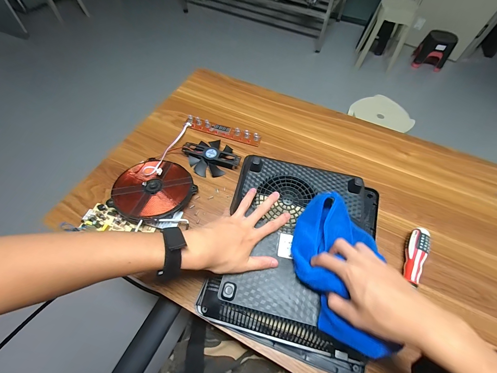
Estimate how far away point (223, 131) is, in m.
0.576
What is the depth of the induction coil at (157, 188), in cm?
47.5
